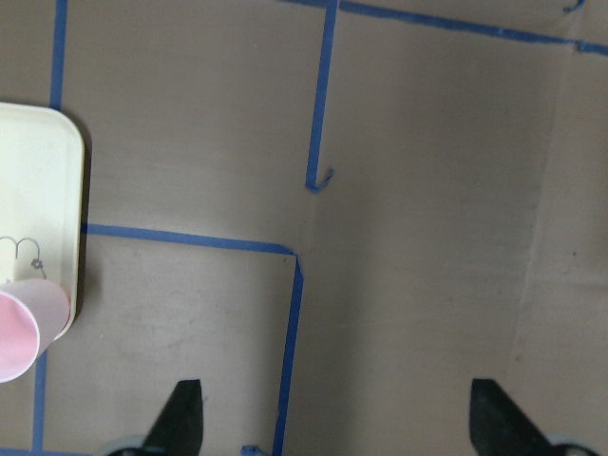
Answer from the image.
What about the paper cup near (34,304), within 10 cm of the jaw tips?
a: No
b: Yes
Answer:
a
